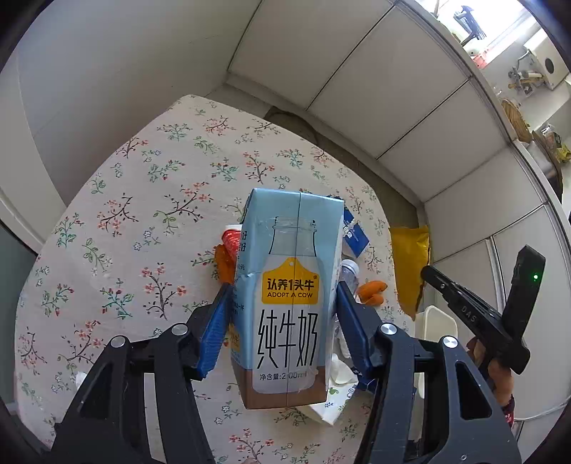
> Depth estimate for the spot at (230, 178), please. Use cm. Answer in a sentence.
The camera sees the spot at (230, 178) at a depth of 30.0 cm.
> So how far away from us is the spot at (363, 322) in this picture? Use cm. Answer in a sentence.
The camera's distance to the spot at (363, 322) comes out to 7.9 cm.
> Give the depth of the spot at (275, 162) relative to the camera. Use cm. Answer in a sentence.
By my estimate, the spot at (275, 162) is 34.6 cm from the camera.
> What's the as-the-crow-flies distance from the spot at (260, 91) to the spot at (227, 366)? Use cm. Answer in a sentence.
The segment joining the spot at (260, 91) and the spot at (227, 366) has a length of 101.7 cm.
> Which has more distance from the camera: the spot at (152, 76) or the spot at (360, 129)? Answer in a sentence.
Checking the spot at (360, 129) against the spot at (152, 76), the farther from the camera turns out to be the spot at (360, 129).
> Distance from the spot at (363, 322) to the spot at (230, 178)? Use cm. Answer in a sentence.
The distance of the spot at (230, 178) from the spot at (363, 322) is about 27.1 cm.
